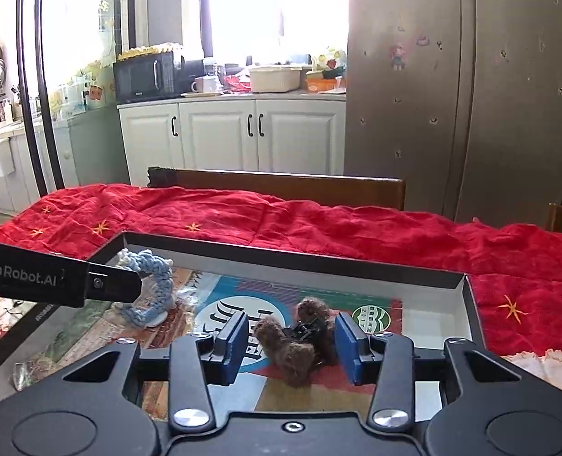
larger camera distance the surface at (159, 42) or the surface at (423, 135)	the surface at (159, 42)
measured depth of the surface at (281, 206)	0.42 meters
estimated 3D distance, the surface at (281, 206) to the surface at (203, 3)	2.06 meters
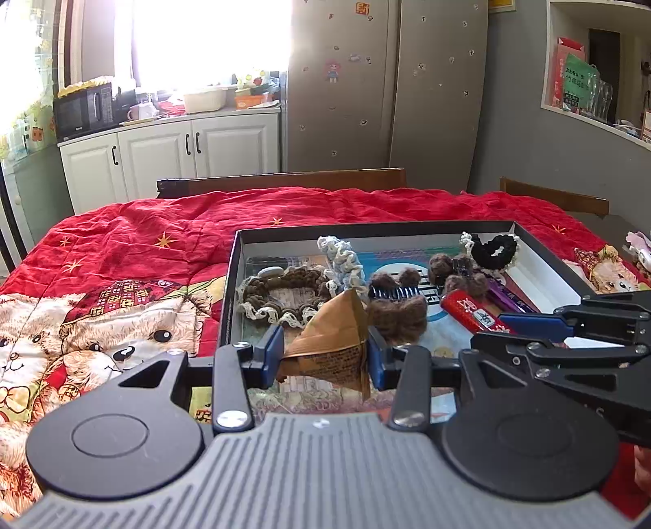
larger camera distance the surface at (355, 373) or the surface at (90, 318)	the surface at (90, 318)
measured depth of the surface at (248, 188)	0.53 meters
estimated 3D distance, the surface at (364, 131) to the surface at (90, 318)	1.19 meters
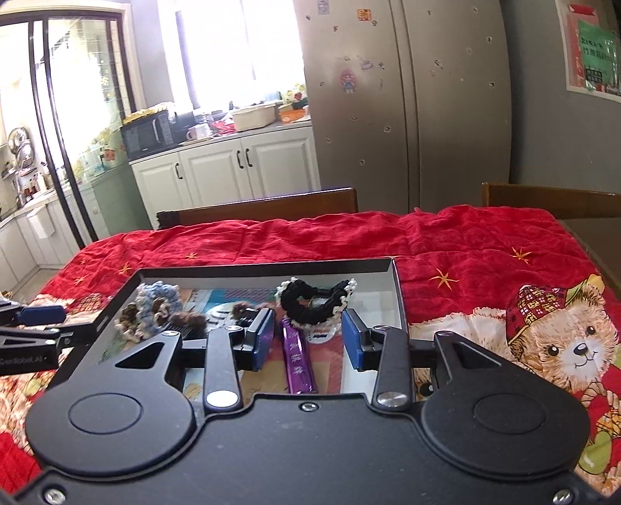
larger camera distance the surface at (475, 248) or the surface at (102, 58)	the surface at (102, 58)
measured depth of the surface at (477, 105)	0.96 meters
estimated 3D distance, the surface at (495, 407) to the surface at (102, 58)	2.57 meters
